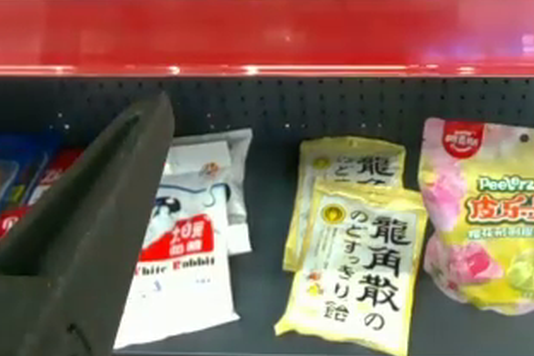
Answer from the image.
Q1. Is the measured width of the yellow packet below 20 cm? Yes or no?
A1. yes

Q2. right or left: where does the yellow packet have to go to get to the yellow candy bag at (517, 182)?
A2. right

Q3. For moving the yellow packet to the yellow candy bag at (517, 182), state the direction in the image: up or down.
A3. up

